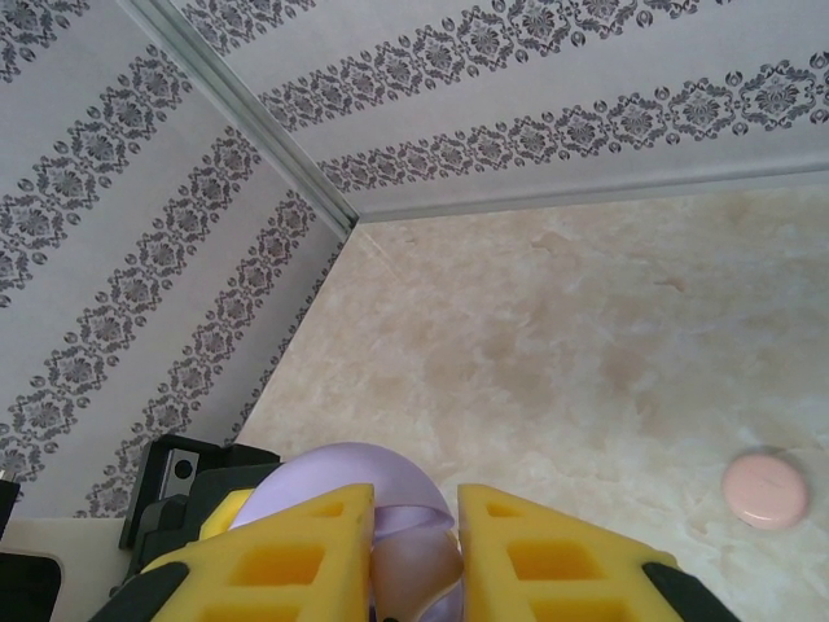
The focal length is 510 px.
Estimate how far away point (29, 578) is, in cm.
11.5
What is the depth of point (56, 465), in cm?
60.5
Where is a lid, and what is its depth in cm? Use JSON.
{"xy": [329, 465], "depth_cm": 10.2}
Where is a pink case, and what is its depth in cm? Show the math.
Position in the image: (764, 490)
Endpoints: (758, 528), (773, 453)
Apparent size = sqrt((773 - 758)^2 + (528 - 453)^2) = 76 px
Actual size: about 5.1 cm
Distance = focal length * actual size / apparent size = 510 * 5.1 / 76 = 34.2 cm
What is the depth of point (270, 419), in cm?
69.1
